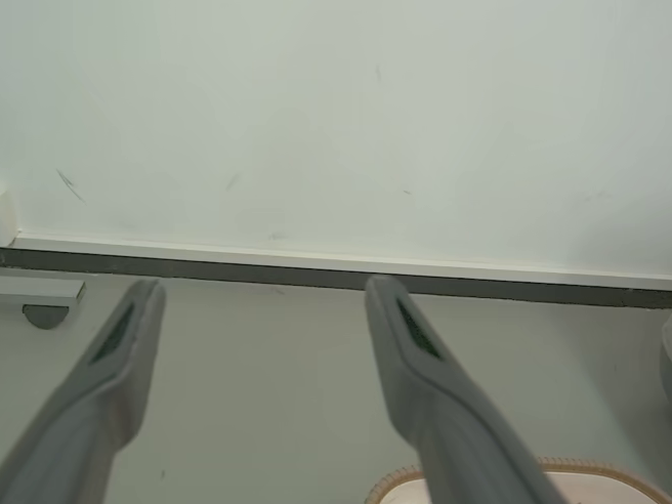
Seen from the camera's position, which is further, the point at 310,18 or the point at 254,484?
the point at 310,18

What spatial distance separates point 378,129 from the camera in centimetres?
75.8

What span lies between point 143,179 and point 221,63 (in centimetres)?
22.6

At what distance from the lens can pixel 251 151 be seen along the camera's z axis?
0.76m

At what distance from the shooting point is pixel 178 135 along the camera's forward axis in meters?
0.73

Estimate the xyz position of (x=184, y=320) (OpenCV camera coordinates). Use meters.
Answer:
(-0.245, 0.111, 0.786)

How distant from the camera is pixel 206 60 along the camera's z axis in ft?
2.22

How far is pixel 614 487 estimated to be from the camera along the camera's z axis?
1.641 ft

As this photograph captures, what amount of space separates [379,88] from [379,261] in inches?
11.44

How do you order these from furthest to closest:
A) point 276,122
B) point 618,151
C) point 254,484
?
point 618,151 → point 276,122 → point 254,484

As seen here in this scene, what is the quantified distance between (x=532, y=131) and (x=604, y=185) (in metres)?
0.16

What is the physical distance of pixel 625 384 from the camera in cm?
81.6

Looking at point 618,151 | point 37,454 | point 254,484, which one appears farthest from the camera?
point 618,151

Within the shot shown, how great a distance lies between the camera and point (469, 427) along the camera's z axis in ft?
0.25

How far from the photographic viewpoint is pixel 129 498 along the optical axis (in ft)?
1.75

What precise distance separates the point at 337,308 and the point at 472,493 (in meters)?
0.80

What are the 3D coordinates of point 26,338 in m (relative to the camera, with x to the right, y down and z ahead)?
(-0.475, 0.134, 0.700)

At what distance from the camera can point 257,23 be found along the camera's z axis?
0.66 meters

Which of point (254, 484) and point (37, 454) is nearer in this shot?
point (37, 454)

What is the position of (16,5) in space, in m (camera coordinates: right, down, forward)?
(-0.428, -0.336, 0.606)

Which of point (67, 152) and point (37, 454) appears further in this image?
point (67, 152)

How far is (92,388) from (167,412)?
62.3 cm

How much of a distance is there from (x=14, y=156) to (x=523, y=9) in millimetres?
768
